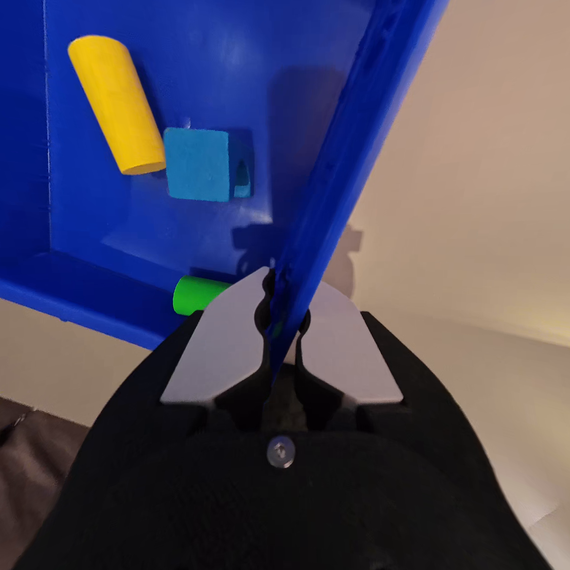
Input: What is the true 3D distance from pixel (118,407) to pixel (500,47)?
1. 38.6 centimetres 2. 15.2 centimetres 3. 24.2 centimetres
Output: 3
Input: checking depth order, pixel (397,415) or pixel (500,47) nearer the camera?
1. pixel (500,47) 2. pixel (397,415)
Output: 2
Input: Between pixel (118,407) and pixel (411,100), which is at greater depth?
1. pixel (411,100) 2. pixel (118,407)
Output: 1
